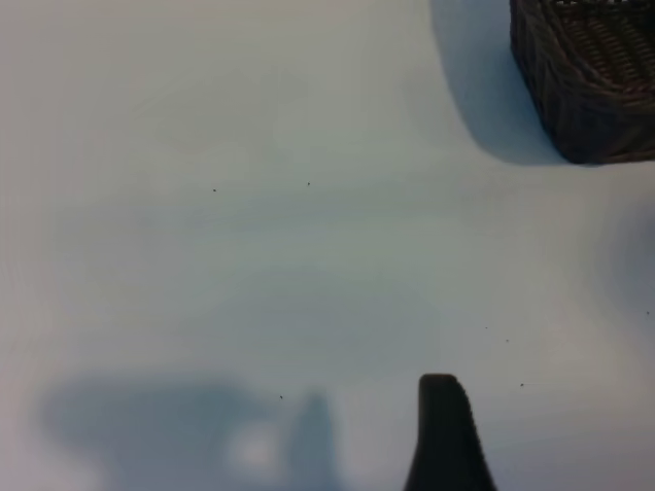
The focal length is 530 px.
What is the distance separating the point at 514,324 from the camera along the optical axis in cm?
29.5

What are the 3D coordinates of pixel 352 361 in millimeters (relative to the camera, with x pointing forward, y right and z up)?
(286, 13, -62)

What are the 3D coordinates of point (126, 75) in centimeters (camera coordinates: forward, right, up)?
(38.6, -14.6, 12.3)

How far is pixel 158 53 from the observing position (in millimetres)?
397

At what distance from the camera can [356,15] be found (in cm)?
41.7

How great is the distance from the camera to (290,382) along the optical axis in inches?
11.04

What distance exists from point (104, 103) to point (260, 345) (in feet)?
0.694

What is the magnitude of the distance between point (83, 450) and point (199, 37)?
0.967 feet

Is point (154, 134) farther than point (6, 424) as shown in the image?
Yes

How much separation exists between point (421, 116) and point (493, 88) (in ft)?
0.198

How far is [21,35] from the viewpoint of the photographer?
406 millimetres

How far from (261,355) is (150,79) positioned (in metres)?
0.223

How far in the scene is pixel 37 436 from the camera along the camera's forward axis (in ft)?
0.883

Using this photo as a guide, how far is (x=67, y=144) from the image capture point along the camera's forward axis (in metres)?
0.356

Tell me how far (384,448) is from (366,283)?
0.290 ft

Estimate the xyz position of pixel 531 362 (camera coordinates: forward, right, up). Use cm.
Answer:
(28.5, 10.9, -6.2)

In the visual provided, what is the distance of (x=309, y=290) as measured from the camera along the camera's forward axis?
1.000 ft

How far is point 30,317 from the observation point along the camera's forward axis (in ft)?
0.979

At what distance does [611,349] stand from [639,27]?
26.2cm

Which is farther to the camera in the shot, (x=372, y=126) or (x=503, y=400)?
(x=372, y=126)
